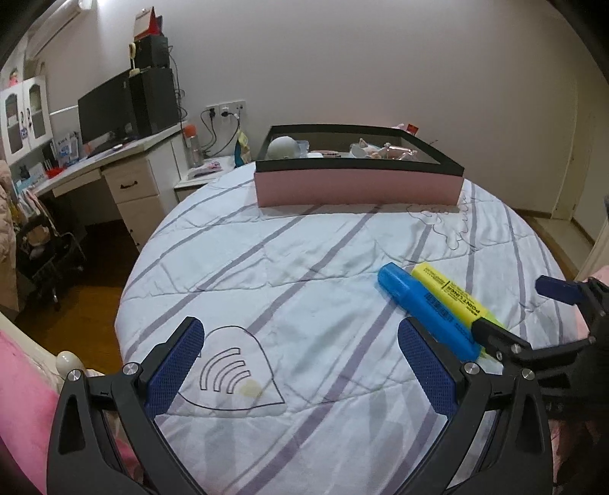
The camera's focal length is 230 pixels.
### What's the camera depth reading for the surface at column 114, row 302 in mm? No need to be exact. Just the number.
1026

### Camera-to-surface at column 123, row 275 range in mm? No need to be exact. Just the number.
1194

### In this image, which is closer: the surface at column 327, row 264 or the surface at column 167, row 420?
surface at column 167, row 420

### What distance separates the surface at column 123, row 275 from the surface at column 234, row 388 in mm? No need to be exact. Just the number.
1536

